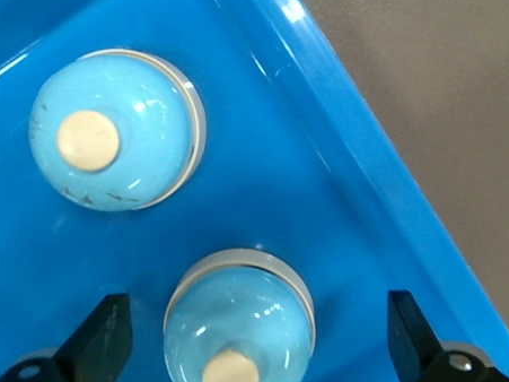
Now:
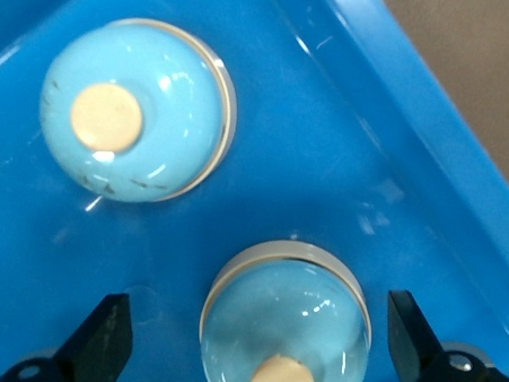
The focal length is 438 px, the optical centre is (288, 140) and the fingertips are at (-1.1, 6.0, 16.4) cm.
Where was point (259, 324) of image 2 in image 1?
[215, 322]
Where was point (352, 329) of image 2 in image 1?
[297, 330]
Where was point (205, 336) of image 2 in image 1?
[168, 331]
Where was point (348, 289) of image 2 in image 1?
[296, 295]
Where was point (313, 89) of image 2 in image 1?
[273, 113]
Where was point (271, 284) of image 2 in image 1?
[229, 287]
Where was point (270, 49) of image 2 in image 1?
[235, 74]
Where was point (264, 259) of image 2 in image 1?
[225, 265]
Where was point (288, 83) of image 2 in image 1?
[251, 105]
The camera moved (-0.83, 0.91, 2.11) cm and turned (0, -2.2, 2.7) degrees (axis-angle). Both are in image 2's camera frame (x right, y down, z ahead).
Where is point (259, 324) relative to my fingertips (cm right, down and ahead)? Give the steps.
Same point in image 1: (215, 322)
Lens distortion: small
Without the rotation = (215, 322) rotated by (0, 2.2, -2.7) degrees = (241, 324)
Disparity in x = 241 - 259 = -18 px
Pixels from centre = 241 - 288 = -47 px
Depth = (focal length * move right - pixels from centre * move ahead) / disparity = (438 * (-0.83) - (-47) * 2.11) / (-18) = (-363.54 - (-99.17)) / (-18) = -264.37 / (-18) = 14.7 cm
Right of the camera = (x - centre x) * depth / focal length = (259 - 288) * 14.7 / 438 = -1.0 cm
Down from the camera = (y - centre y) * depth / focal length = (324 - 140) * 14.7 / 438 = 6.2 cm
From the fingertips = (right, down, depth) - fingertips = (-1.0, 6.2, 14.7) - (-1.1, 6.0, 16.4) = (0.1, 0.2, -1.7) cm
Would the fingertips close on that exact spot? yes
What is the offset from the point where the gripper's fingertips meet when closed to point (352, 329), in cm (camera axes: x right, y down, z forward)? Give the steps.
Same point in image 1: (297, 330)
Lens distortion: small
Without the rotation = (297, 330) rotated by (0, 2.2, -2.7) degrees = (323, 329)
Disparity in x = 323 - 352 = -29 px
Pixels from centre = 323 - 288 = 35 px
Depth = (focal length * move right - pixels from centre * move ahead) / disparity = (438 * (-0.83) - 35 * 2.11) / (-29) = (-363.54 - 73.85) / (-29) = -437.39 / (-29) = 15.1 cm
Right of the camera = (x - centre x) * depth / focal length = (352 - 288) * 15.1 / 438 = 2.2 cm
Down from the camera = (y - centre y) * depth / focal length = (329 - 140) * 15.1 / 438 = 6.5 cm
From the fingertips = (right, down, depth) - fingertips = (2.2, 6.5, 15.1) - (-1.1, 6.0, 16.4) = (3.3, 0.5, -1.3) cm
Would the fingertips close on that exact spot? maybe
